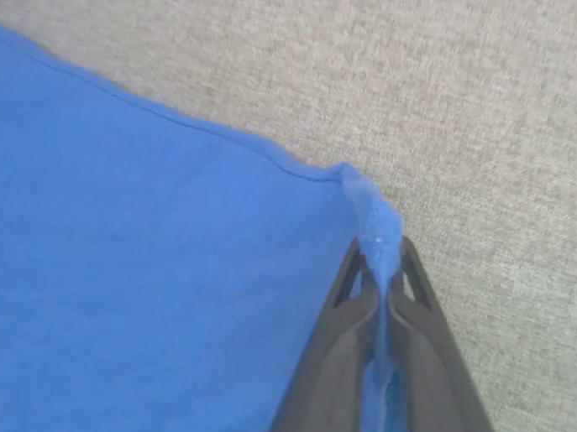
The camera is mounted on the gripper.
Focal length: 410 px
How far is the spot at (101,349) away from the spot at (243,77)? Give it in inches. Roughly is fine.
Approx. 4 inches.
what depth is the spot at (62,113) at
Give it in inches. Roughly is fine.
Approx. 6 inches.
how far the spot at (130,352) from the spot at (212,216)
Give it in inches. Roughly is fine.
Approx. 2 inches.
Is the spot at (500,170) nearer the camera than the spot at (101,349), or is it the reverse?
The spot at (500,170).
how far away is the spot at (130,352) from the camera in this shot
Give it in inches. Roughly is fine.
Approx. 6 inches.
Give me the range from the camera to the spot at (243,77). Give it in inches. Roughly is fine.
Approx. 6 inches.
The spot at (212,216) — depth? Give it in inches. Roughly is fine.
Approx. 6 inches.
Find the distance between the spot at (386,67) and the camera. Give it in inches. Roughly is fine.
Approx. 5 inches.
